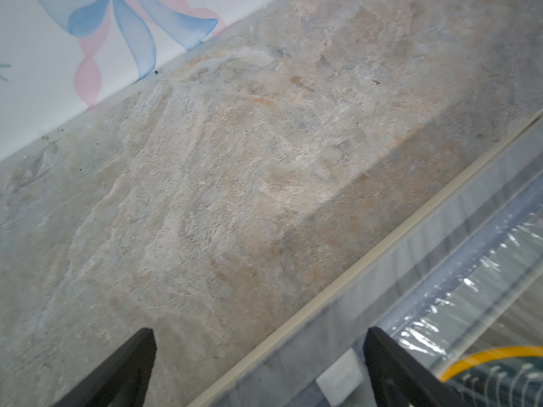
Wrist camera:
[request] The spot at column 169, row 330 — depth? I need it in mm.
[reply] Its depth is about 160 millimetres.
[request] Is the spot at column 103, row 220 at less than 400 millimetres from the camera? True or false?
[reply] True
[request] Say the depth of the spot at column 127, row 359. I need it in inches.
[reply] Estimated at 3 inches.
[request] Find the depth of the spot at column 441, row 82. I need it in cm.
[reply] Approximately 24 centimetres.
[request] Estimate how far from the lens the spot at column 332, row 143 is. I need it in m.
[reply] Maybe 0.21 metres.
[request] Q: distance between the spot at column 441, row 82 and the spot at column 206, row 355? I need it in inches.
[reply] 12 inches or so.
